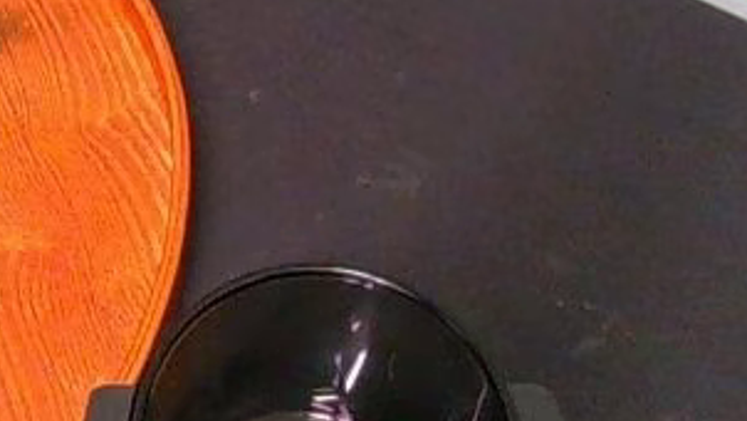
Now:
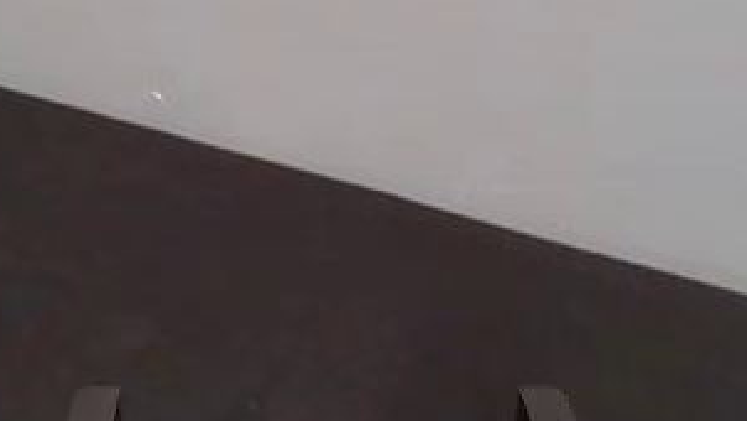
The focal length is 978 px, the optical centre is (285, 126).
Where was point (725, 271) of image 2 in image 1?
out of view
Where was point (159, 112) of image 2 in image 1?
out of view
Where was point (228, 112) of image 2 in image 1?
out of view
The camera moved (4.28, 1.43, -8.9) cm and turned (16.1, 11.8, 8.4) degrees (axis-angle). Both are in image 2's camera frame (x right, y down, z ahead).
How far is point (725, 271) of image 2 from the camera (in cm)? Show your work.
Match in image 1: out of view, so can't triangulate
Depth ~ 40.5 cm
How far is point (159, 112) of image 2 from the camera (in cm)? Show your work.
Match in image 1: out of view, so can't triangulate
Depth ~ 48.0 cm
